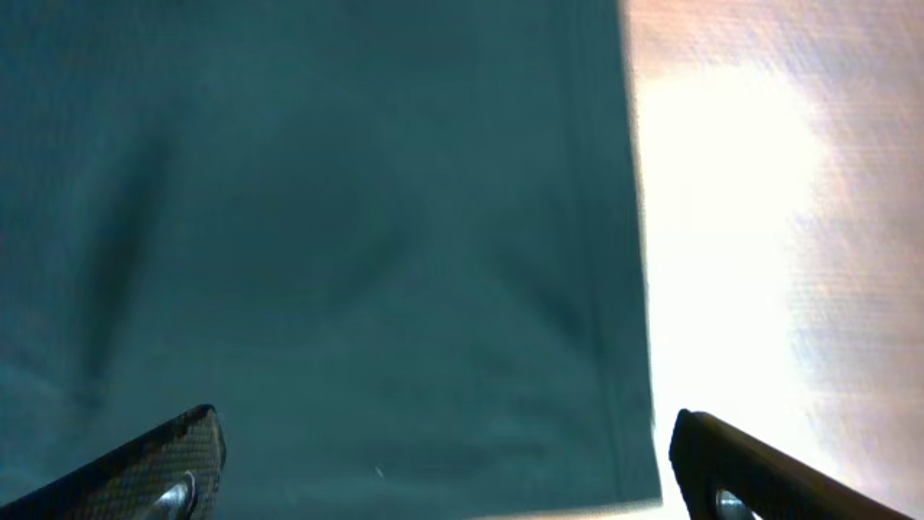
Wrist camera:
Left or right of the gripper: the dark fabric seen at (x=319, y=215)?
left
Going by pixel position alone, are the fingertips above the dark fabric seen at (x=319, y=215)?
no
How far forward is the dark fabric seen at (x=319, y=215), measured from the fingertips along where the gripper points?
~100 mm
